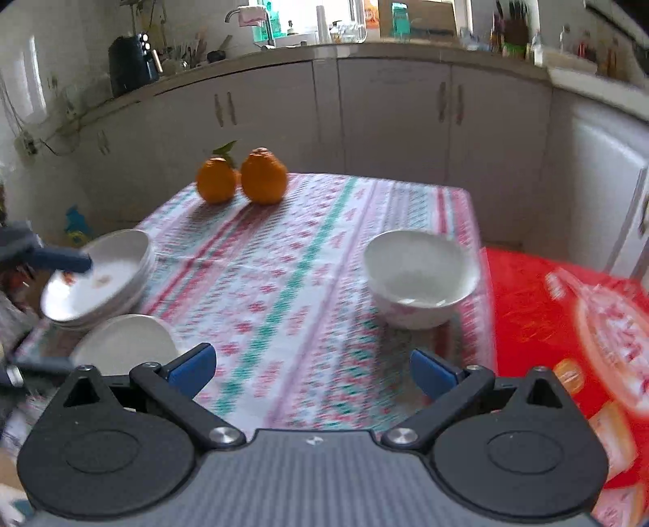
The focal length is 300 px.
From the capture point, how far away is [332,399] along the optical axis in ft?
0.744

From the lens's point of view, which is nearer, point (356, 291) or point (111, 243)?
point (356, 291)

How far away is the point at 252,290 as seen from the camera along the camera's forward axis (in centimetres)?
33.5

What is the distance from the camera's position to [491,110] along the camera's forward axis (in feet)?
2.516

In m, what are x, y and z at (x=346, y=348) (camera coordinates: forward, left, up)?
(0.265, -0.029, -0.062)

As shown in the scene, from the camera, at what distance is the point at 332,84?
0.880 metres

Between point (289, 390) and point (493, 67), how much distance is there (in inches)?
41.00

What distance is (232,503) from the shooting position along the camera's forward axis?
0.035 meters

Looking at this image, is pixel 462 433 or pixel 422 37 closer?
pixel 462 433

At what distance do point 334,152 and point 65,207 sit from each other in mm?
1608

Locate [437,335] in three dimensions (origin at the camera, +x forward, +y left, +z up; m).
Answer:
(0.262, -0.115, -0.053)

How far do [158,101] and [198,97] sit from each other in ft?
0.736

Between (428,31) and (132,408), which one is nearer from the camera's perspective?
(132,408)

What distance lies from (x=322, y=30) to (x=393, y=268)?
1.363 meters

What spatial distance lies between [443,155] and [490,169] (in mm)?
186

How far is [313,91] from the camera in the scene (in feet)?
3.003

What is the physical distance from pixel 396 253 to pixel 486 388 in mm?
238

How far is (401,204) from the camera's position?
18.07 inches

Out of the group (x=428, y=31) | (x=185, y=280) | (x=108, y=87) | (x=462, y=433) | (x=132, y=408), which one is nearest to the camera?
(x=462, y=433)

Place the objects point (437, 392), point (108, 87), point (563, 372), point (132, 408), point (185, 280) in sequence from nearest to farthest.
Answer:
point (132, 408) → point (437, 392) → point (563, 372) → point (185, 280) → point (108, 87)

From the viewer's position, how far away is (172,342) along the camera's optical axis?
0.187m

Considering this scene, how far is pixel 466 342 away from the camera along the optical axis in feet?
0.822

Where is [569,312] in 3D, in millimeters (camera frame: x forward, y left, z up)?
(263, -305, -41)
